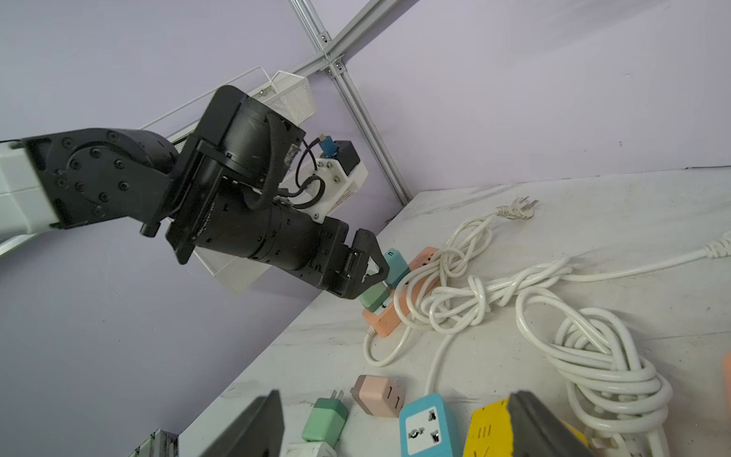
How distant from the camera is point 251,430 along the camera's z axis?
8.3 cm

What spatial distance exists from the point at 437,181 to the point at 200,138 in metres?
0.604

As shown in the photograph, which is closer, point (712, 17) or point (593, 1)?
point (712, 17)

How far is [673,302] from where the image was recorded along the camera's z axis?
0.270 m

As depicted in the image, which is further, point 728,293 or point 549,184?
point 549,184

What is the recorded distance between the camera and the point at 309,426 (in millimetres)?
381

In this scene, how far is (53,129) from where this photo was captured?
1.783 ft

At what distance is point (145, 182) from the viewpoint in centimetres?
23.0

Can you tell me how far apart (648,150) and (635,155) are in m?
0.016

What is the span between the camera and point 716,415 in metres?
0.197

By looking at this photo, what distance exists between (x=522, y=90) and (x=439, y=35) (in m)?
0.171

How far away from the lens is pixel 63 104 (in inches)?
21.57

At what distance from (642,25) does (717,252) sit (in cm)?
24.4

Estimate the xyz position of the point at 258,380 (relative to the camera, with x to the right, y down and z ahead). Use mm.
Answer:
(-189, 255, 576)

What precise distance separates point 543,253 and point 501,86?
0.871 ft

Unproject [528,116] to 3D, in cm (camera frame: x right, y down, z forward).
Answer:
(26.9, -17.1, 49.4)

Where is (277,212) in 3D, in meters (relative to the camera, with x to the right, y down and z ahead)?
(-0.078, -0.013, 0.287)

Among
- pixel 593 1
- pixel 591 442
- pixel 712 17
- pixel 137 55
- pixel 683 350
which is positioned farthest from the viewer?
pixel 137 55

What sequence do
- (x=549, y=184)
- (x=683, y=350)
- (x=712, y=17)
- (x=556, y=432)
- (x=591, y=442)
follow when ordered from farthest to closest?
(x=549, y=184)
(x=712, y=17)
(x=683, y=350)
(x=591, y=442)
(x=556, y=432)

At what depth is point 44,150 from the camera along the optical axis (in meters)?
0.223

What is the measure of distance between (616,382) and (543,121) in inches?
15.28

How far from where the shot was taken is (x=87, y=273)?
22.83 inches

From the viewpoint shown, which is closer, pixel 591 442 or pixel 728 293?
pixel 591 442
